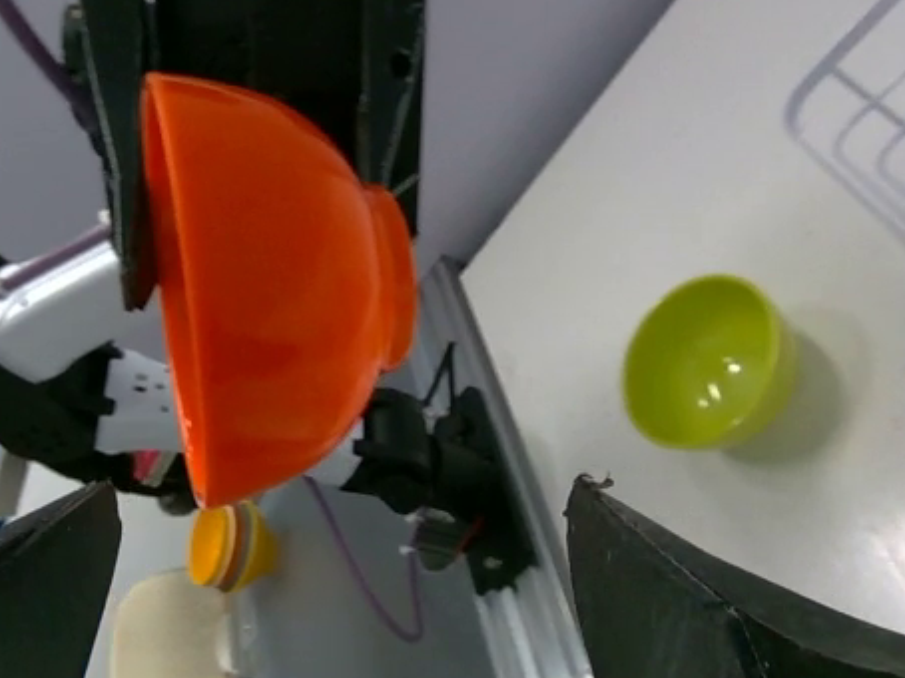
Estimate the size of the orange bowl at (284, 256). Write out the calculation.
Actual size ≈ 8.6 cm
Opposite edges: (263, 96), (309, 466)
Apparent size = √((309 - 263)² + (466 - 96)²) = 373 px
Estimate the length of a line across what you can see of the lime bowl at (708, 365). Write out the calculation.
Actual size ≈ 10.9 cm
Opposite edges: (624, 361), (796, 361)
Apparent size = 796 - 624 = 172 px
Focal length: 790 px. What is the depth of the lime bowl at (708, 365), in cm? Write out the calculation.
Distance from the camera = focal length · actual size / apparent size = 790 · 10.9 / 172 = 50.1 cm
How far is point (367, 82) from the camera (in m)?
0.250
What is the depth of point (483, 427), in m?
0.723
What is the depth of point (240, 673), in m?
1.050
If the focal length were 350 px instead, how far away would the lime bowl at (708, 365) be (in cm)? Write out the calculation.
Distance from the camera = focal length · actual size / apparent size = 350 · 10.9 / 172 = 22.2 cm
